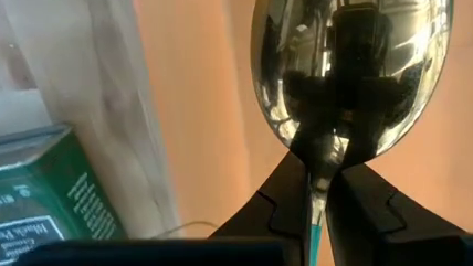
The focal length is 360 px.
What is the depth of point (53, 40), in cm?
15.0
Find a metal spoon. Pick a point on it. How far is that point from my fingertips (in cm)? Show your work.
Where the fingertips would meet: at (323, 166), depth ~ 10.9 cm
Metal spoon: at (353, 13), depth ~ 7.7 cm
Ahead = object depth - fingertip depth = 7.7 - 10.9 = -3.2 cm
Right of the fingertips ~ 0.3 cm
Down from the fingertips ~ -3.8 cm
Total distance = sqrt(ahead**2 + right**2 + down**2) = sqrt((-3.2)**2 + 0.3**2 + (-3.8)**2) = 5.0 cm
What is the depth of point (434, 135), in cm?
16.8
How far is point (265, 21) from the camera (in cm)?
8.1
